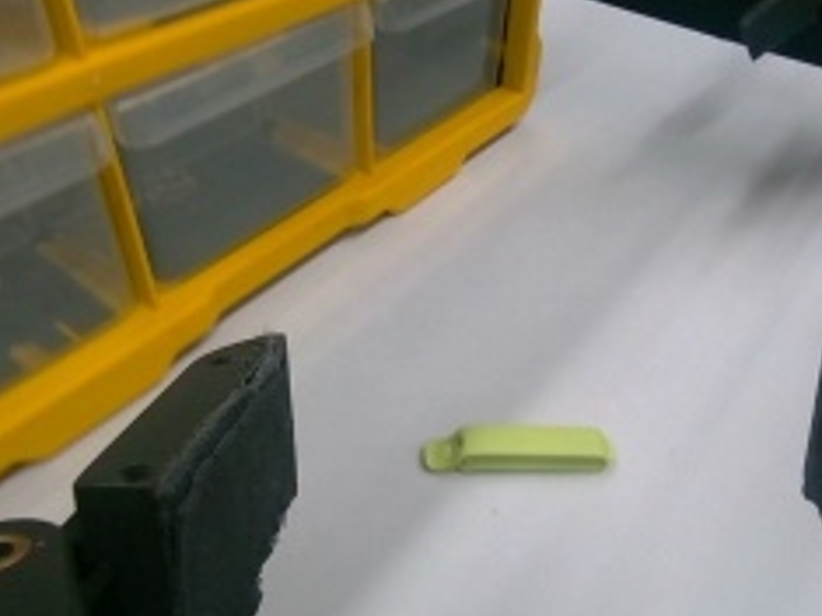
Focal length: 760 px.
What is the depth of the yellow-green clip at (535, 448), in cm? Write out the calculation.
Physical size ≈ 6.7 cm
Opposite edges: (424, 448), (610, 448)
Apparent size = 610 − 424 = 186 px
Distance from the camera = focal length × physical size ÷ apparent size = 760 × 6.7 ÷ 186 = 27.4 cm
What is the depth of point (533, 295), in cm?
34.5
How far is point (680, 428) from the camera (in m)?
0.297
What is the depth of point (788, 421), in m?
0.304
